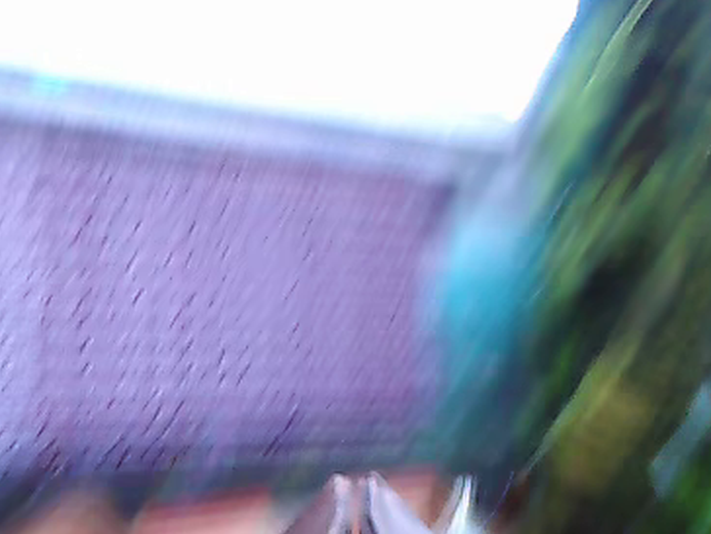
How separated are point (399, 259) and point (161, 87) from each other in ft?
0.68

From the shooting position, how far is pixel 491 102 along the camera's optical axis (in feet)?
2.34

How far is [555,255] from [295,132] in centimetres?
27.8

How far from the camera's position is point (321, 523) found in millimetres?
112

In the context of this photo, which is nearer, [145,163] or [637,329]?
[145,163]

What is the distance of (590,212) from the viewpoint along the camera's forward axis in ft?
2.60

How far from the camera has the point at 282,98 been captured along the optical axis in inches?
24.40

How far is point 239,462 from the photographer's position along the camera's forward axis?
0.58 metres

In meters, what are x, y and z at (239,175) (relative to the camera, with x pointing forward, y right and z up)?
(0.593, -0.078, 0.061)

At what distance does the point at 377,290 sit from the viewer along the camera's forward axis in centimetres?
63.9

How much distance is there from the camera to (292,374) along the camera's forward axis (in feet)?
1.97

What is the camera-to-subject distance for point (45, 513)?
51.6 centimetres

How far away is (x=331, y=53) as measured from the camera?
0.65 m

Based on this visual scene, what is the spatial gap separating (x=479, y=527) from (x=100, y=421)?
383mm

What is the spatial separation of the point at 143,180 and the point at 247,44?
4.92 inches

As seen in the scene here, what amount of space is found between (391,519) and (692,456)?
2.459ft

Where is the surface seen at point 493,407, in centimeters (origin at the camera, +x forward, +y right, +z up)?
(68.9, 10.8, -11.1)

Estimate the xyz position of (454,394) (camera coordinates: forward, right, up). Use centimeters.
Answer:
(67.0, 7.5, -9.7)

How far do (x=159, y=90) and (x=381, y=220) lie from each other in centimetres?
18.0

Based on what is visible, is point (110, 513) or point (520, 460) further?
point (520, 460)

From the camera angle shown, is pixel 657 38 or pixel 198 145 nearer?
pixel 198 145
